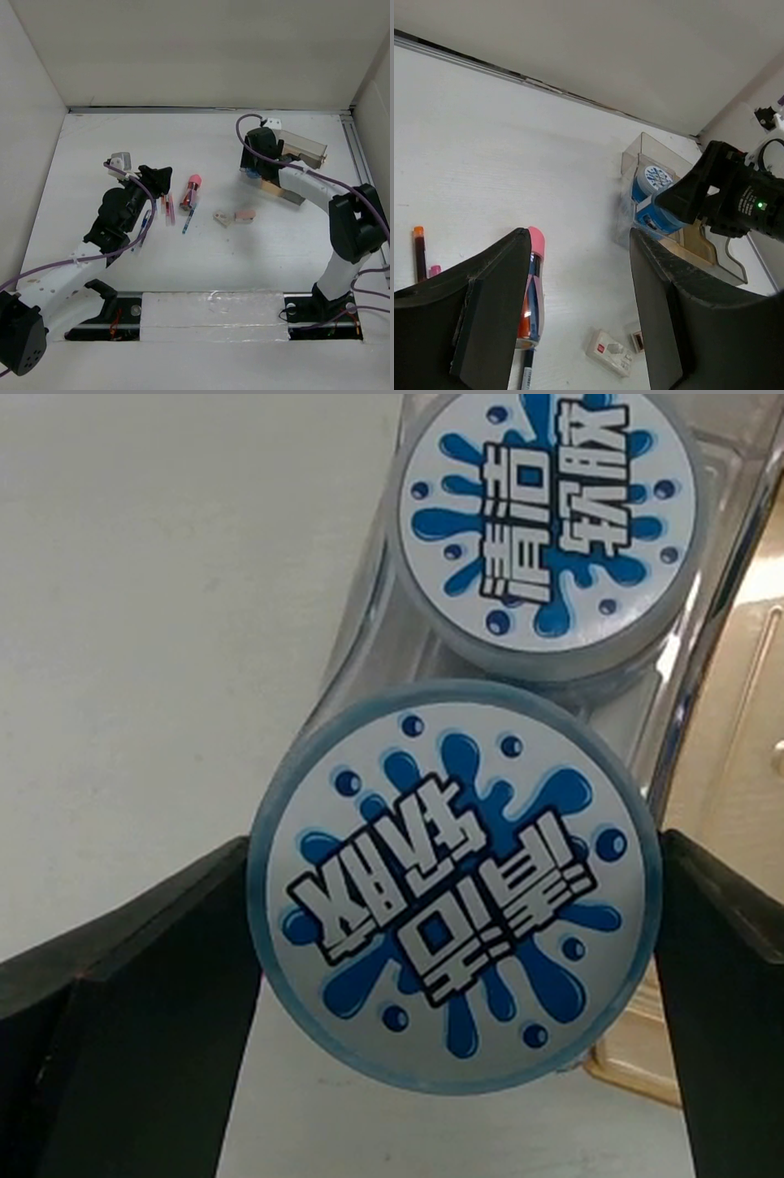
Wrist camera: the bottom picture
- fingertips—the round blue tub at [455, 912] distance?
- about 2.4 centimeters
